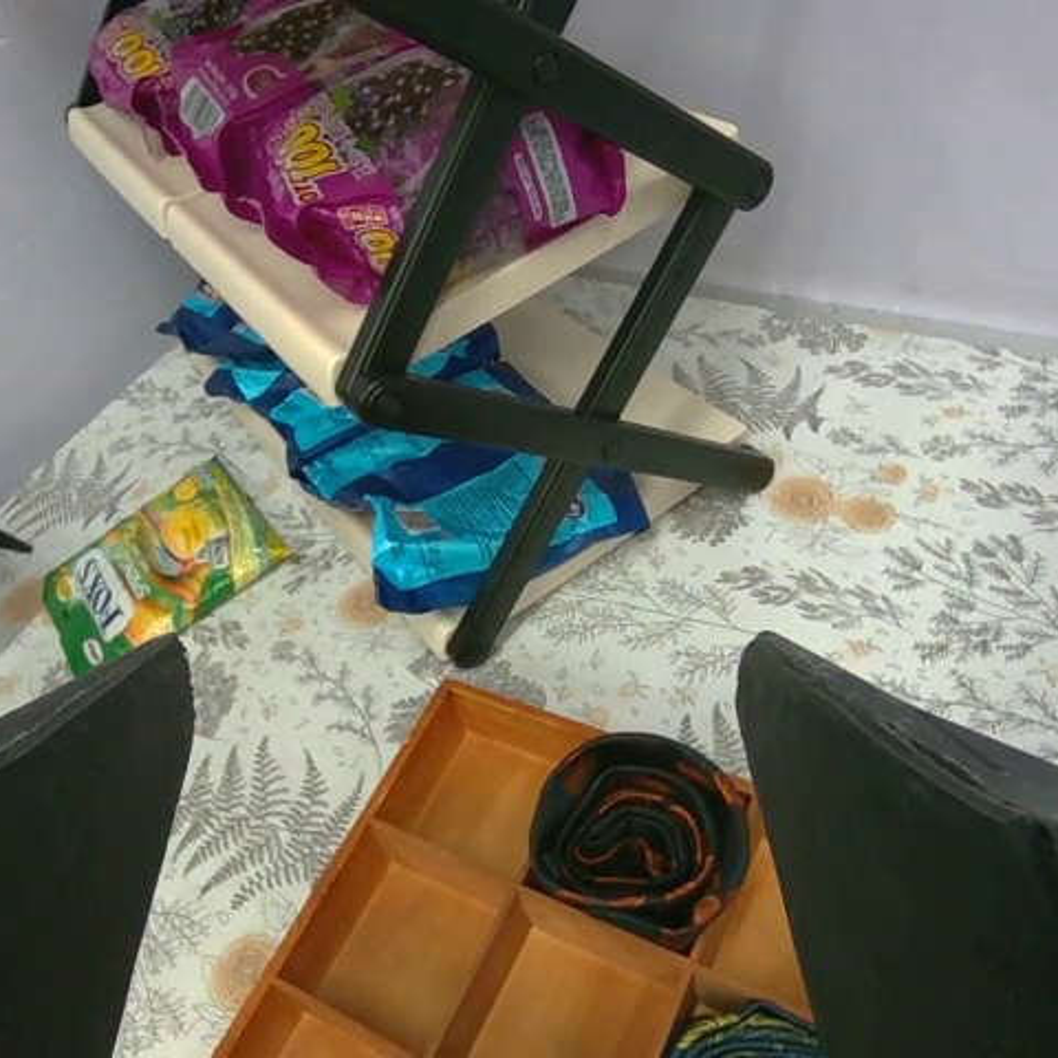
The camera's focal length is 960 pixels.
Question: Let me know the length of the green-yellow candy bag at (195, 545). Give it in centimetres. Format: JSON
Answer: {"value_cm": 16.1}

Question: Given the green-yellow candy bag at (195, 545) and the magenta bag at (344, 148), return the one farther from the camera. Format: JSON
Answer: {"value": "green-yellow candy bag"}

